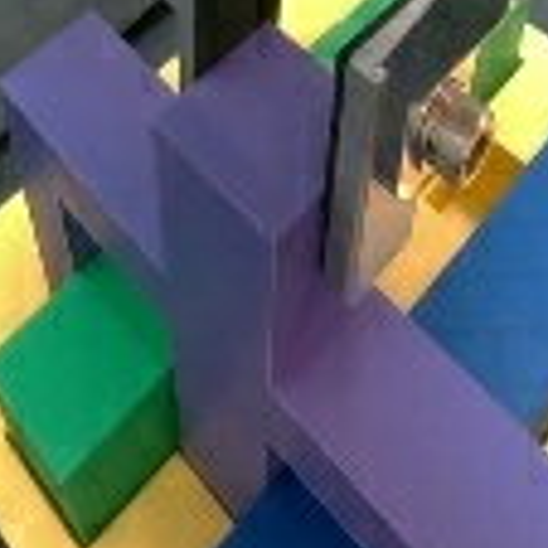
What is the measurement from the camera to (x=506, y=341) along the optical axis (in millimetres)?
192

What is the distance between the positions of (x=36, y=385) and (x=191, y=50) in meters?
0.083

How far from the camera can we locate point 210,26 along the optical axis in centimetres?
14.1

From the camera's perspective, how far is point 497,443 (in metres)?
0.145

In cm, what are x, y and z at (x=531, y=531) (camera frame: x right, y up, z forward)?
(4.6, -3.5, 13.7)

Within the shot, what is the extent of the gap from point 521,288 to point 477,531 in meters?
0.076

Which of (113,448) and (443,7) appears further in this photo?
(113,448)

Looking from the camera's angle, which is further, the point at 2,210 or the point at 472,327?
the point at 2,210

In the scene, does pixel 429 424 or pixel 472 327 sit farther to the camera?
pixel 472 327

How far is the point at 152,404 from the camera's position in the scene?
191 millimetres

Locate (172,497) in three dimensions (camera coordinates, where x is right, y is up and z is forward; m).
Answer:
(-0.028, -0.046, 0.205)

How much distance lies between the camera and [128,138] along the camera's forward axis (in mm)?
183

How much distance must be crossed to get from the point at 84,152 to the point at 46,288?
0.071 meters

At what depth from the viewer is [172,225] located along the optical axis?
5.88 inches

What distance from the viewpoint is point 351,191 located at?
0.120 m

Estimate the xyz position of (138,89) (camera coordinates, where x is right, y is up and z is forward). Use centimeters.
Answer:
(-3.4, 3.4, 19.0)

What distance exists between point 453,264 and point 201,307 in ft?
0.262

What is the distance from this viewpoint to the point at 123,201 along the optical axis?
0.174m

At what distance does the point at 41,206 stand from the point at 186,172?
0.295 ft

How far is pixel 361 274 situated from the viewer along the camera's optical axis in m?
0.129

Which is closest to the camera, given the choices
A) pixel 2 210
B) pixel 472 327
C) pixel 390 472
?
pixel 390 472

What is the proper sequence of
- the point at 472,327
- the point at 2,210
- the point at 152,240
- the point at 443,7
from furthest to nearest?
the point at 2,210
the point at 472,327
the point at 152,240
the point at 443,7

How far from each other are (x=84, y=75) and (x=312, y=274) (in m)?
0.085
